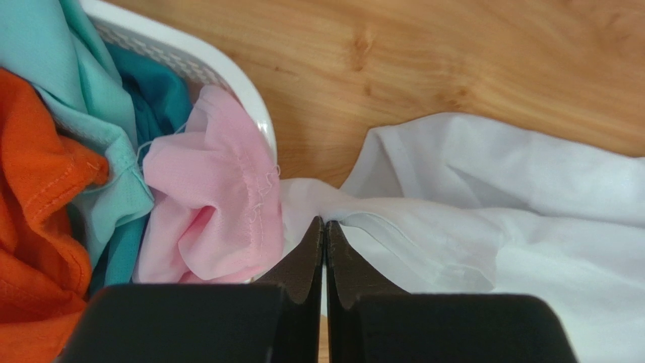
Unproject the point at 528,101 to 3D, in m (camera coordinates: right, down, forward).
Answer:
(0.168, -0.069, 0.271)

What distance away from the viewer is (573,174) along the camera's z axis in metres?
0.264

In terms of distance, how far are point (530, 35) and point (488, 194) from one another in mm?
134

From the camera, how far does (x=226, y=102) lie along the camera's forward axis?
18.9 cm

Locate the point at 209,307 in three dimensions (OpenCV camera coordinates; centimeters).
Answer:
(-1.2, 1.2, 3.2)

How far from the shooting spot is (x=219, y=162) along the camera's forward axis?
161mm

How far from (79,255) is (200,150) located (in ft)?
0.280

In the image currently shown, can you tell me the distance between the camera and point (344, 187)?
27.8 centimetres

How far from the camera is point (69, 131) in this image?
17.0 cm

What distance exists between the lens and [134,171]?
0.554 feet

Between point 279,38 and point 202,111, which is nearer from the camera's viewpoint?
point 202,111

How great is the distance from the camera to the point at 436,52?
0.266 metres

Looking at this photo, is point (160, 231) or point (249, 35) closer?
point (160, 231)

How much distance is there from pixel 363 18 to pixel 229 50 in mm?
112

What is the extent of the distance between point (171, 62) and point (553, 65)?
0.975ft

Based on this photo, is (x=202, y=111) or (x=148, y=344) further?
(x=202, y=111)

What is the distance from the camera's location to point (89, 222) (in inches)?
6.75
